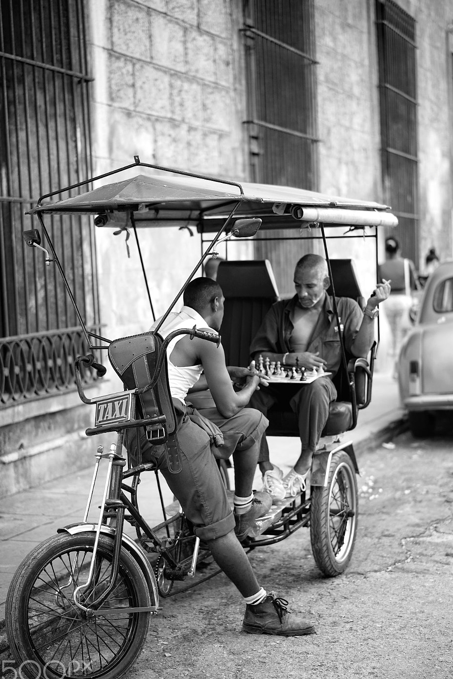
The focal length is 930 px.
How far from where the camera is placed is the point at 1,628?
4106 millimetres

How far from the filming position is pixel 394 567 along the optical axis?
202 inches

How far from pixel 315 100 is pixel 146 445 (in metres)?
9.60

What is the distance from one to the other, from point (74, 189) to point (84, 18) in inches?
55.8

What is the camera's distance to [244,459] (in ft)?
14.8

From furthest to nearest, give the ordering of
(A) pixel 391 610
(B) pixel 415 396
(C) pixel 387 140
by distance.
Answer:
(C) pixel 387 140, (B) pixel 415 396, (A) pixel 391 610

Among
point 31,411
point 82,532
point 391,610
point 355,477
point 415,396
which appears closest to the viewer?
point 82,532

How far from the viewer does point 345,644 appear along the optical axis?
406cm

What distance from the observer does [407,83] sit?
652 inches

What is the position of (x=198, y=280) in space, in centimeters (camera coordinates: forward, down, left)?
(428, -27, 13)

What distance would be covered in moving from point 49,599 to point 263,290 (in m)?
2.95

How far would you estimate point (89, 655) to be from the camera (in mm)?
3850

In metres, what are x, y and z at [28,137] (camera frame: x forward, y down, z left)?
(7.27, -1.57, 1.54)

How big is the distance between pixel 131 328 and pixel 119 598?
4996 mm

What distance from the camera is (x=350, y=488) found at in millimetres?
5285

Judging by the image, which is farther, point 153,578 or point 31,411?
point 31,411

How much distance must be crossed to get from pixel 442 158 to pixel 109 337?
1281cm

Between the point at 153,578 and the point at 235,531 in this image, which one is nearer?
the point at 153,578

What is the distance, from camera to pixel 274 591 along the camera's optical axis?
4817 mm

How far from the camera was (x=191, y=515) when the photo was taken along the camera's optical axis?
13.1ft

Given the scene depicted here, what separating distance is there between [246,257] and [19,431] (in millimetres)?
4251

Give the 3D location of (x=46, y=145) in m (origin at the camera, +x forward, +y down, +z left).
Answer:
(7.50, -1.55, 1.44)

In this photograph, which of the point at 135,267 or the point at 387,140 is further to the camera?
the point at 387,140
